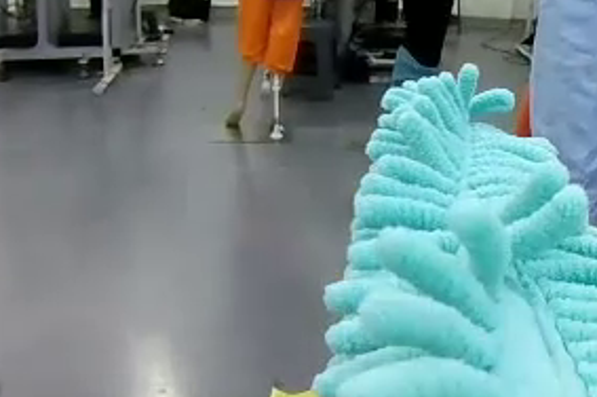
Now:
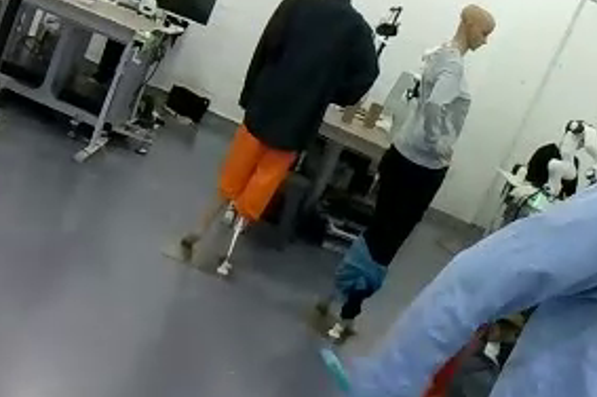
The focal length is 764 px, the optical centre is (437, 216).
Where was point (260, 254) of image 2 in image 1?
[312, 110]
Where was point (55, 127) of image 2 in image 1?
[67, 75]
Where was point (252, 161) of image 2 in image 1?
[264, 16]
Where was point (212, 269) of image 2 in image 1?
[266, 138]
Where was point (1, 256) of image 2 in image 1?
[48, 204]
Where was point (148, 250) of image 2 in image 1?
[196, 143]
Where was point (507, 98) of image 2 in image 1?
out of view
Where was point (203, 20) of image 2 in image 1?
out of view
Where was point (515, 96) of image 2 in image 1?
out of view
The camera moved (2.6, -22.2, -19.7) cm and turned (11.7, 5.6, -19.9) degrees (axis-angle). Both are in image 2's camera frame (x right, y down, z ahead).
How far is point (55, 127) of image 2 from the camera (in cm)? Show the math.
In image 1: (67, 75)
Lens distortion: too large to triangulate
Depth by eye ≈ 406.2 cm
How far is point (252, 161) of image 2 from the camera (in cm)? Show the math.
In image 1: (264, 16)
Lens distortion: too large to triangulate
Depth by eye ≈ 337.2 cm
